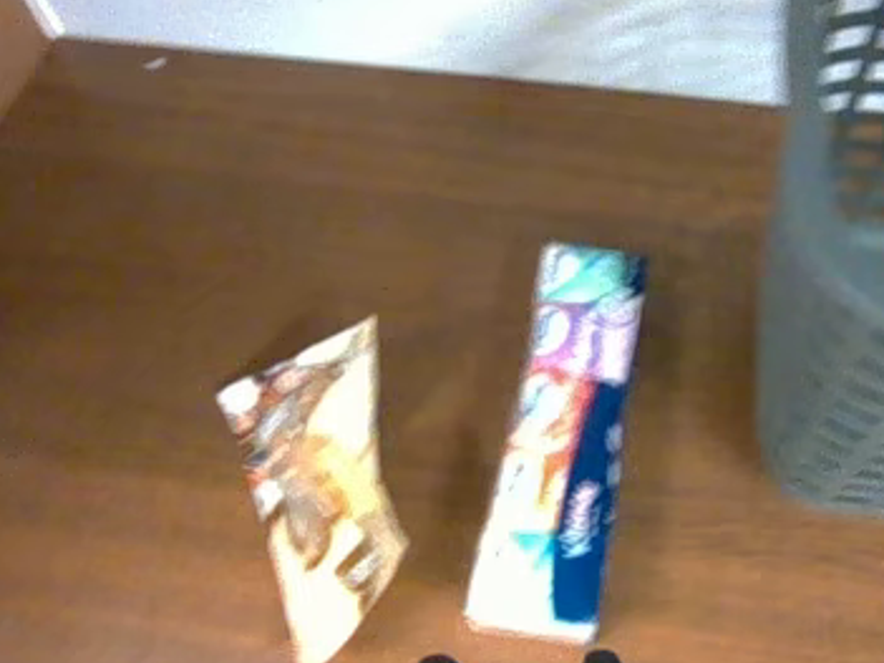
Question: What does the tissue pack measure across? No need to be exact. Spell it out.
Answer: seventy millimetres

Question: Depth of the snack packet from the viewer? No need to be exact. Spell it out.
Answer: four hundred ninety-six millimetres

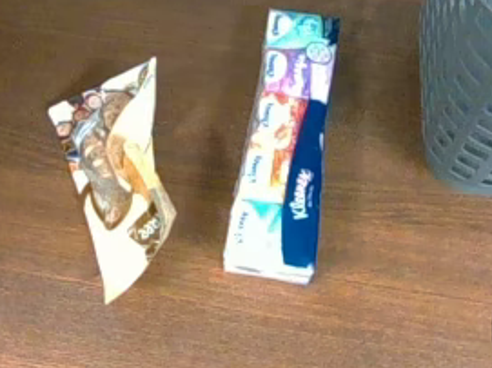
Question: Depth of the crumpled snack packet from the viewer? No need to be exact. Spell it out.
Answer: five hundred twenty-five millimetres

